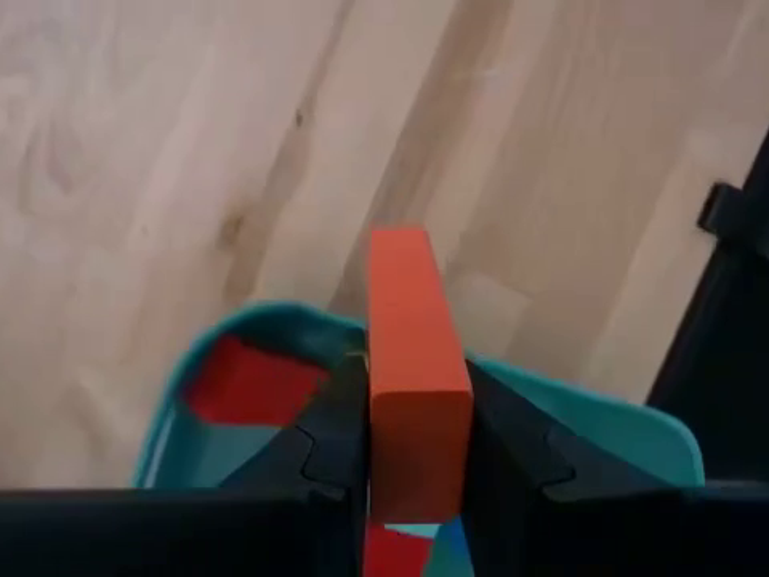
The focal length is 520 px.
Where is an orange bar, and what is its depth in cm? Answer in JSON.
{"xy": [422, 403], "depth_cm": 7.4}
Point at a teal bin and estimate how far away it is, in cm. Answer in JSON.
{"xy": [194, 451], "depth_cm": 23.7}
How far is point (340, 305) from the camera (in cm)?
24.5
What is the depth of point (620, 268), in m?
0.273
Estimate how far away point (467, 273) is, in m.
0.256
